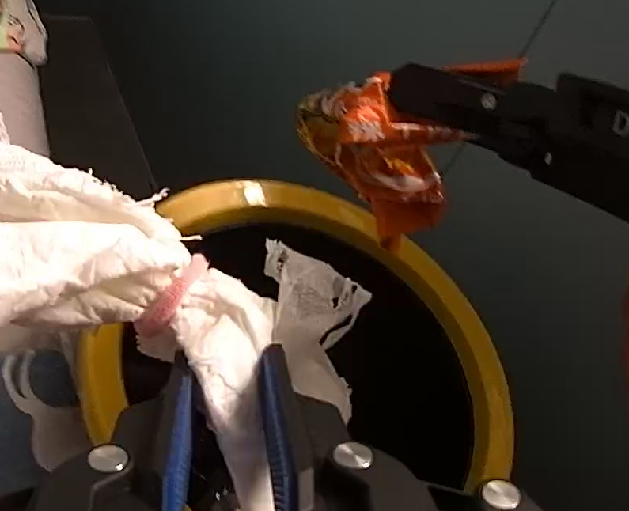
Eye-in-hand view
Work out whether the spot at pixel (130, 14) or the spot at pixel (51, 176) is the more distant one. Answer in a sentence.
Of the spot at pixel (130, 14) and the spot at pixel (51, 176), the one with the larger depth is the spot at pixel (130, 14).
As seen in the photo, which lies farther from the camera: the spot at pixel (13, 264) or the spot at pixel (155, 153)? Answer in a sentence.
Of the spot at pixel (13, 264) and the spot at pixel (155, 153), the one with the larger depth is the spot at pixel (155, 153).
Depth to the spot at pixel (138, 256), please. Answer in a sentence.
From the viewpoint of this photo, the spot at pixel (138, 256) is 114mm away.
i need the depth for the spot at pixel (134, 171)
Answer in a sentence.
In camera coordinates, the spot at pixel (134, 171) has a depth of 1085mm.
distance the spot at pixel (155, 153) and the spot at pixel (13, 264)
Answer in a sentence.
Measured in 3D, the distance from the spot at pixel (155, 153) to the spot at pixel (13, 264) is 1060mm.
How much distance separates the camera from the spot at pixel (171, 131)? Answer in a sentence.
The estimated depth of the spot at pixel (171, 131) from the camera is 1001mm.
